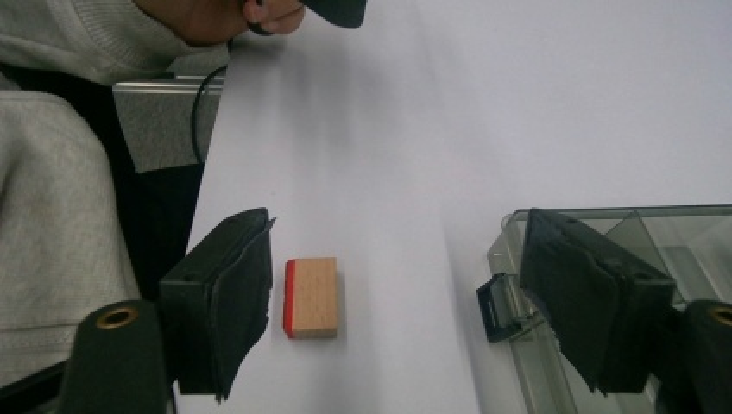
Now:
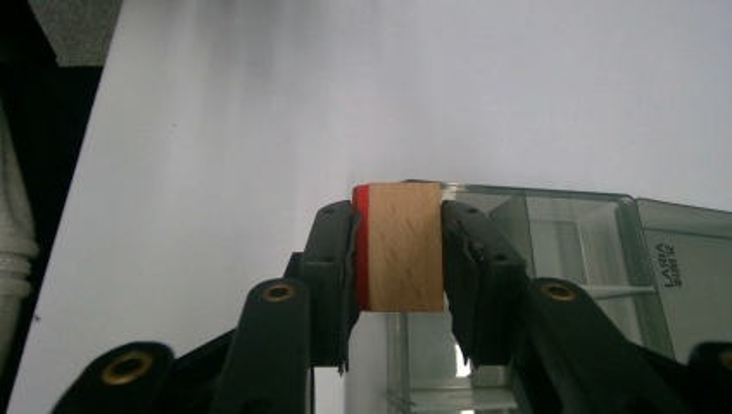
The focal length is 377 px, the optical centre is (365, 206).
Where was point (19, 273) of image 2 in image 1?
hidden
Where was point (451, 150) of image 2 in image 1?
[534, 189]
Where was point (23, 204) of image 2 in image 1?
[134, 282]
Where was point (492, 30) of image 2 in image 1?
[543, 82]
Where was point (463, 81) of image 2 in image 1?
[529, 127]
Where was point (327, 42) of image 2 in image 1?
[396, 109]
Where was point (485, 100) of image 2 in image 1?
[555, 141]
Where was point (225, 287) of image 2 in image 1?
[337, 343]
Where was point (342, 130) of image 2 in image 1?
[426, 181]
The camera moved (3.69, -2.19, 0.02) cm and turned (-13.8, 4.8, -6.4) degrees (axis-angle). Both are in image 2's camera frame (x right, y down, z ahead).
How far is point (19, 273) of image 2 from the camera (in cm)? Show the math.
Match in image 1: hidden, so can't triangulate
Depth by eye ~ 19.1 cm
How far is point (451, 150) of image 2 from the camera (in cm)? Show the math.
Match in image 1: (534, 189)
Lens distortion: small
Corrected for the turn = (534, 189) rotated by (13.8, -4.8, 6.4) degrees = (508, 115)
Shift in x = 508 - 451 = 57 px
Pixels from centre = 508 - 365 = 143 px
Depth = (focal length * move right - pixels from centre * move ahead) / shift = (377 * 3.69 - 143 * 0.02) / 57 = (1391.13 - 2.86) / 57 = 1388.27 / 57 = 24.4 cm
